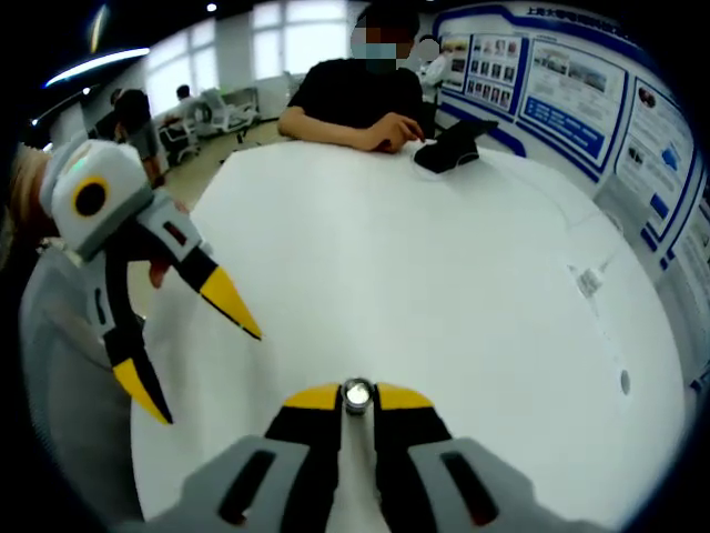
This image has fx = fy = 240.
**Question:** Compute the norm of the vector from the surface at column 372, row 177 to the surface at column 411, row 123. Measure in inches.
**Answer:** About 6.9 inches.

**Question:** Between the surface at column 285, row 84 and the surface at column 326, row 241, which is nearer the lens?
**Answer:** The surface at column 326, row 241.

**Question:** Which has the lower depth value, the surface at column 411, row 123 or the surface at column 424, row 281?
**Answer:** The surface at column 424, row 281.

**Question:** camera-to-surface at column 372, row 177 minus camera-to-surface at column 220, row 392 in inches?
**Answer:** About 8.7 inches.

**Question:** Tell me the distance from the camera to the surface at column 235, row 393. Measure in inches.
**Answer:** About 5.9 inches.

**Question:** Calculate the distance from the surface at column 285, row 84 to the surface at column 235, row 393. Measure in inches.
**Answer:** About 182.7 inches.

